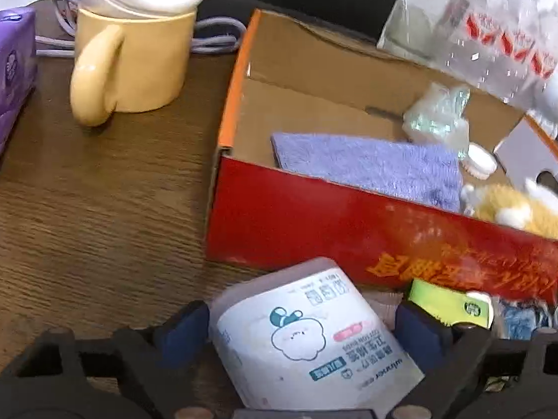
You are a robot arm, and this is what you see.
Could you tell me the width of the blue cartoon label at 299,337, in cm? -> roughly 1.8 cm
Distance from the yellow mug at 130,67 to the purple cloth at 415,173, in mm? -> roughly 220 mm
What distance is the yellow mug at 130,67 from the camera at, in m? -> roughly 0.228 m
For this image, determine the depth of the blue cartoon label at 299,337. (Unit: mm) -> roughly 122 mm
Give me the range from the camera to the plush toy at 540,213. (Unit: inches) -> roughly 9.5 in
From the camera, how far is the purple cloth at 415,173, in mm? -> roughly 266 mm
